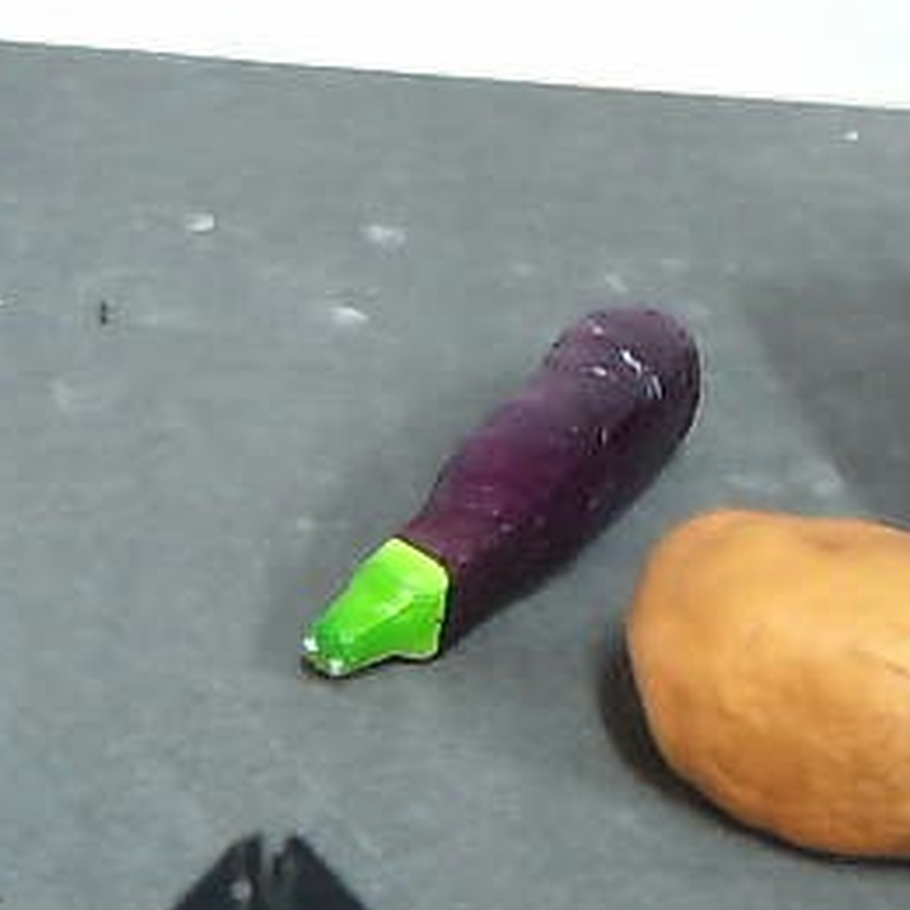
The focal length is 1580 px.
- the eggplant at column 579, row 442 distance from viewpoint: 37.1 centimetres
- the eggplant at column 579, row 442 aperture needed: 3.7 centimetres
